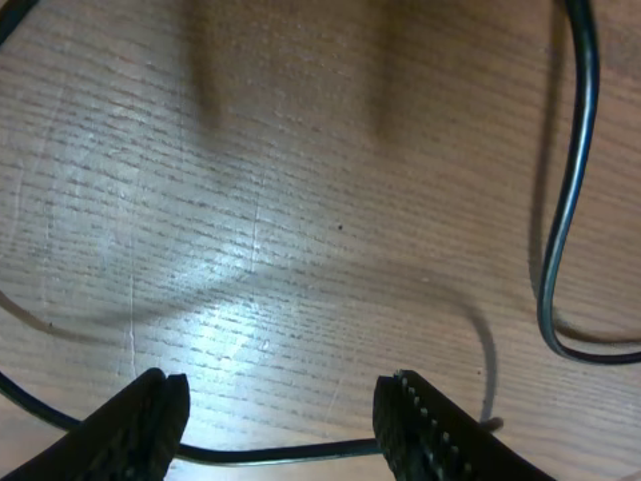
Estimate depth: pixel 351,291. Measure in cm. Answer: about 16.1 centimeters
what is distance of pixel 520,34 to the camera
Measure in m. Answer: about 0.125 meters
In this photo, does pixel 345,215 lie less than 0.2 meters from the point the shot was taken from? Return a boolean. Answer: true
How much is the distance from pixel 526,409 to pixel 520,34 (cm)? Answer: about 16.8 centimeters
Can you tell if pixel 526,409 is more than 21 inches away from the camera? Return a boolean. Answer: false
